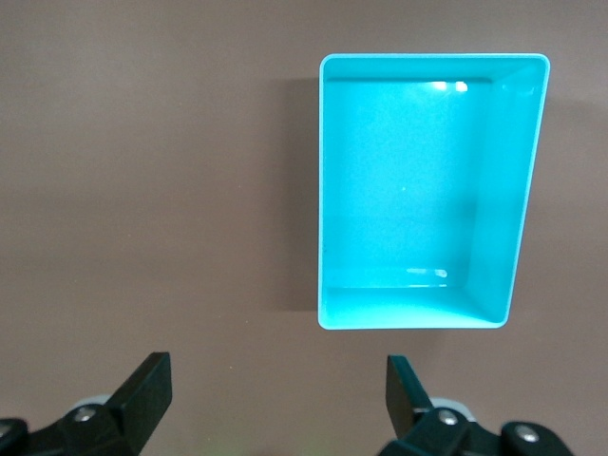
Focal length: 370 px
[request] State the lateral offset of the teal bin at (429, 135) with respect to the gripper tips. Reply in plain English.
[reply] To line the gripper up with the teal bin at (429, 135), it needs to move 0.183 meters to the right.
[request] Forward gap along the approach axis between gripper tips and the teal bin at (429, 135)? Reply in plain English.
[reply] The axial distance from the jaws to the teal bin at (429, 135) is 0.355 meters.
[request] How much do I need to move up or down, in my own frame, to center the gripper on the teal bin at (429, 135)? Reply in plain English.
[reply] In the gripper frame, the vertical correction needed to align with the teal bin at (429, 135) is 0.148 meters up.
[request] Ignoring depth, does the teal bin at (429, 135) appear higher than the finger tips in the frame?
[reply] Yes.
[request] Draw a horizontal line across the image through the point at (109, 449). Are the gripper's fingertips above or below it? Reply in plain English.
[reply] The gripper's fingertips appear above the point at (109, 449) in the image.
